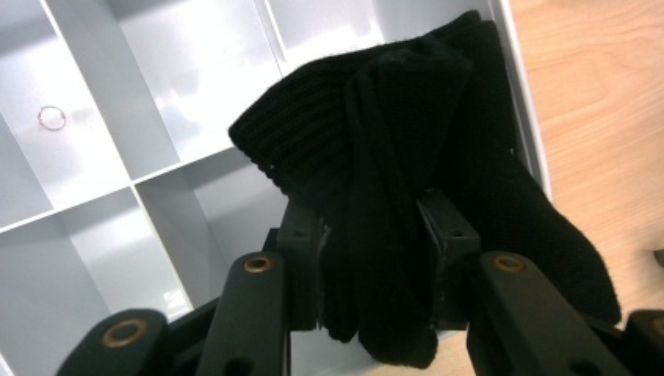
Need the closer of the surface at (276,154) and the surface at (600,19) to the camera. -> The surface at (276,154)
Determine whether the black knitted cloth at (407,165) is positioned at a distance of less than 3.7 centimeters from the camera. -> No
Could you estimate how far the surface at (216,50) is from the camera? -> 15.6 centimeters
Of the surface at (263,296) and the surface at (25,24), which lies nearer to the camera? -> The surface at (263,296)
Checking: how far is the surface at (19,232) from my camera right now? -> 13.4 centimeters
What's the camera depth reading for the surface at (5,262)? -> 12.5 centimeters
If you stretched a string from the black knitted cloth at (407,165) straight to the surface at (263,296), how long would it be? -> 5.0 centimeters
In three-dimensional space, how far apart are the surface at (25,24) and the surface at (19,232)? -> 8.6 centimeters
